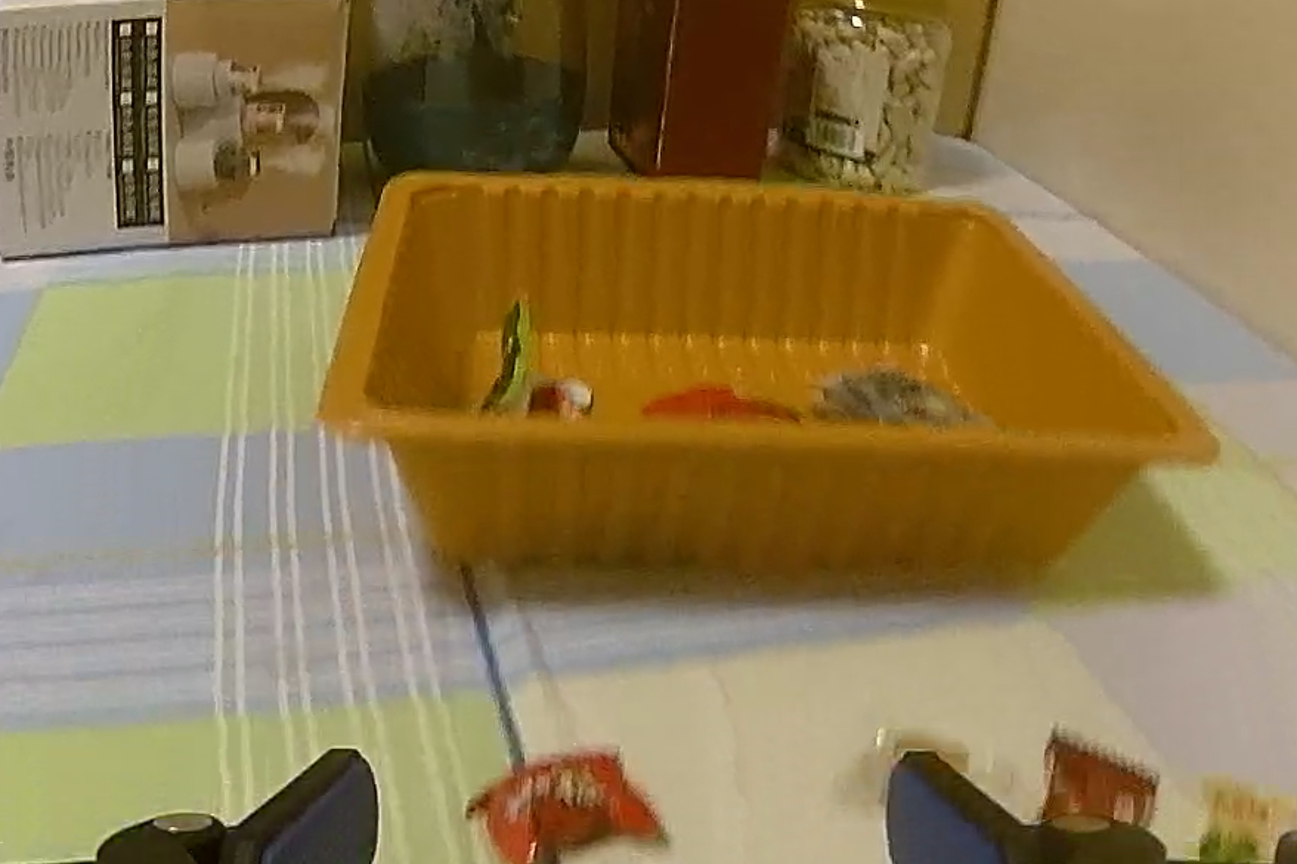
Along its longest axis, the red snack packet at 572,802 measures 4.0 centimeters.
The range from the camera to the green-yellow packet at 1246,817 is 26.4 centimeters.
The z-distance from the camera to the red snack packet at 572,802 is 25.7 centimeters.
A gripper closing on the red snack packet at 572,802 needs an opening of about 2.4 centimeters.
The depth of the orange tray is 37.1 centimeters.
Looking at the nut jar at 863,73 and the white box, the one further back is the nut jar.
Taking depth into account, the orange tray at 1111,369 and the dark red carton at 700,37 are 32.7 centimeters apart.
